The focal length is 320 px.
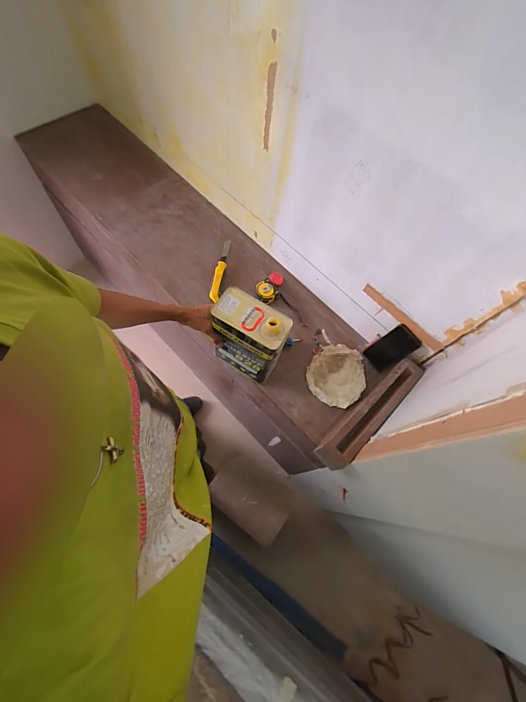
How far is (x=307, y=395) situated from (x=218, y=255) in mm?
535

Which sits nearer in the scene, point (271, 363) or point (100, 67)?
point (271, 363)

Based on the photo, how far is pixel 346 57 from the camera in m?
0.580

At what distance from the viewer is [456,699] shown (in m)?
1.236

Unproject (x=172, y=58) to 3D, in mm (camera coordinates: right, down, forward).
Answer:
(-242, -785, 870)

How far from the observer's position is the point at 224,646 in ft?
2.050

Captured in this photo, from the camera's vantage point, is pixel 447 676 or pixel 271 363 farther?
pixel 447 676

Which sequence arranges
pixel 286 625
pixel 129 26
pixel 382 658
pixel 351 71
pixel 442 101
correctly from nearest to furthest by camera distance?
1. pixel 442 101
2. pixel 351 71
3. pixel 129 26
4. pixel 286 625
5. pixel 382 658

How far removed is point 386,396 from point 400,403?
3.7cm

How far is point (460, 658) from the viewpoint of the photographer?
4.261 feet

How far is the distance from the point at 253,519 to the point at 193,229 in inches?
41.72

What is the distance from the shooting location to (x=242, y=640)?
0.637 metres

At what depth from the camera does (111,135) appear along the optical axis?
4.238ft

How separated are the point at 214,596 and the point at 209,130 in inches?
47.05

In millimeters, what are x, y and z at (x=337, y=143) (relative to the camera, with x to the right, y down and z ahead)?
(153, -425, 663)

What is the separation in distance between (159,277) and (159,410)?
0.742 metres

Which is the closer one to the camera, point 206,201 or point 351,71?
point 351,71

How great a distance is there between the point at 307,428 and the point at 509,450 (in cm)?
56.1

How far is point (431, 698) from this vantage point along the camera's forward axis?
1.235m

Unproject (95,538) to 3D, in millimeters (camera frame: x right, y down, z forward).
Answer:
(-105, 117, 202)

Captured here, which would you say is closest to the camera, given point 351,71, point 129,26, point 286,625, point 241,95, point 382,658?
point 351,71

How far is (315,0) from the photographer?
1.874 feet

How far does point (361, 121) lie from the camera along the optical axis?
61.9 cm
